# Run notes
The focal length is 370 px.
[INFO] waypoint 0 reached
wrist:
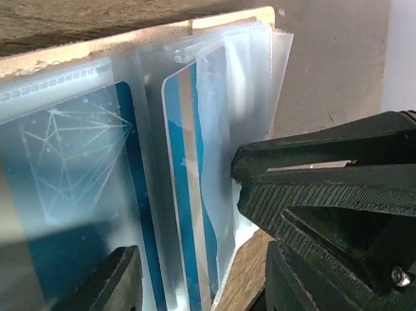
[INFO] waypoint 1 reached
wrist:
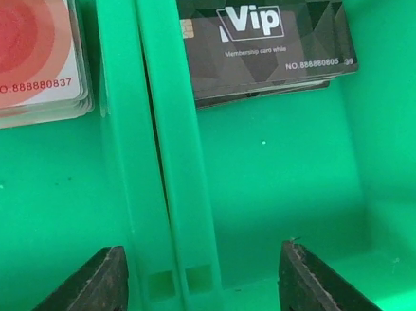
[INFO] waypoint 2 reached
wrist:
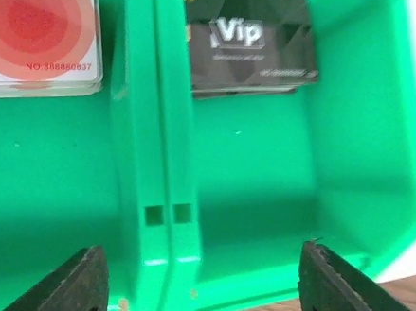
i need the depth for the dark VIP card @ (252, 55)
approx. 20.4 cm
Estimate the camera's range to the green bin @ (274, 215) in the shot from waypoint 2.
approx. 22.6 cm
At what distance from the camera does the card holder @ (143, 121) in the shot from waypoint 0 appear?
approx. 10.1 cm
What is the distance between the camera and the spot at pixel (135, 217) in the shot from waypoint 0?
approx. 10.3 cm
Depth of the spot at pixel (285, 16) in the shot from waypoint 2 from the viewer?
approx. 21.1 cm
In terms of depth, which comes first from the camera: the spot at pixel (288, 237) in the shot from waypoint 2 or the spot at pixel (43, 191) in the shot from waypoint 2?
the spot at pixel (43, 191) in the shot from waypoint 2
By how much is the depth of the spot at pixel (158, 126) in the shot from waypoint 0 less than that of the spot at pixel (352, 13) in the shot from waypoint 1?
7.4 cm
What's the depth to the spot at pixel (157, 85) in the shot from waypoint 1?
approx. 9.7 cm
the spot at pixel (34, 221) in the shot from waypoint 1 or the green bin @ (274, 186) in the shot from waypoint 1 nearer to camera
the spot at pixel (34, 221) in the shot from waypoint 1
